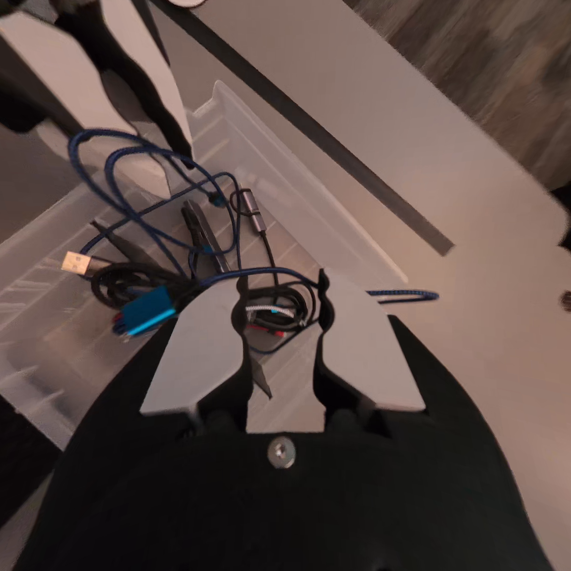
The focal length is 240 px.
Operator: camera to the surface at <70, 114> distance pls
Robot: 10.7 cm
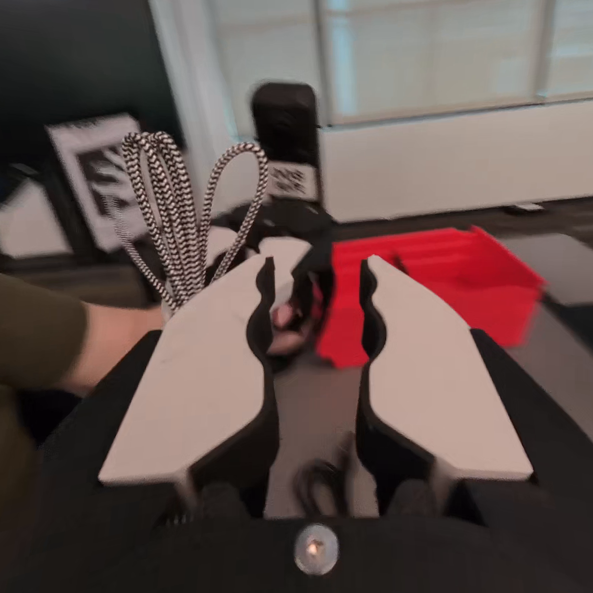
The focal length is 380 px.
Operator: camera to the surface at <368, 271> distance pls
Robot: 11.5 cm
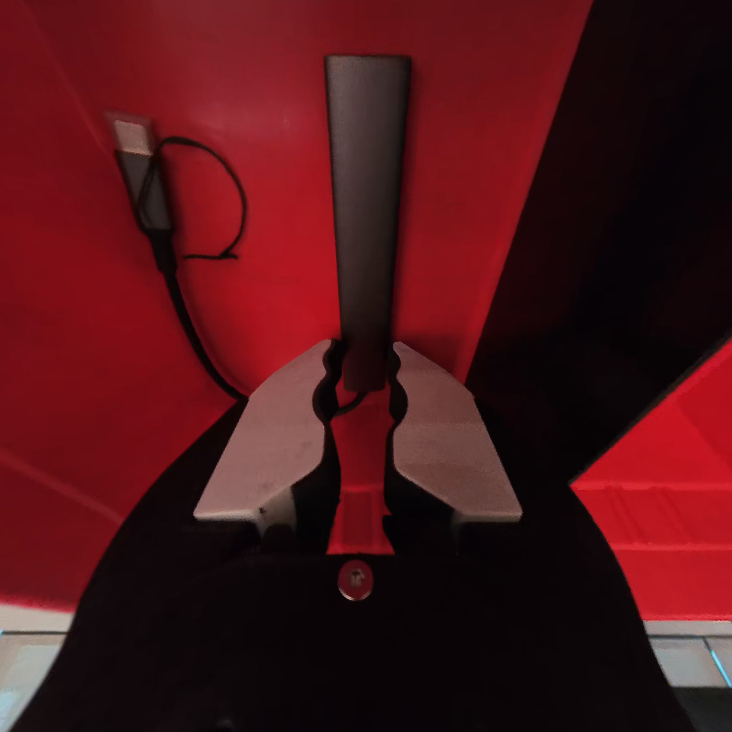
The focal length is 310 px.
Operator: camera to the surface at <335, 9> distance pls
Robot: 7.2 cm
